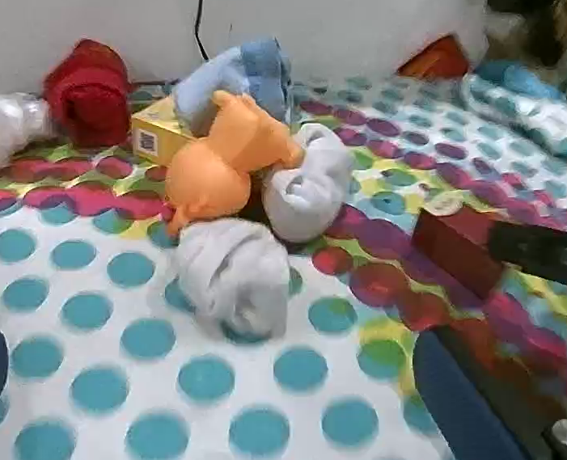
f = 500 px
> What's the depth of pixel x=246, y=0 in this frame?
Depth: 39.4 cm.
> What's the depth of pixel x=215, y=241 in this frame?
Depth: 22.0 cm.
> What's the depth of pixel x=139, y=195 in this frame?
Depth: 29.5 cm.
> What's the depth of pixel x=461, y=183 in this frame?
Depth: 35.1 cm.
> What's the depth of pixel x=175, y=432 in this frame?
Depth: 18.4 cm.
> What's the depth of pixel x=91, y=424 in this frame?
Depth: 17.8 cm.
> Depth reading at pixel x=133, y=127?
Somewhere near 31.3 cm.
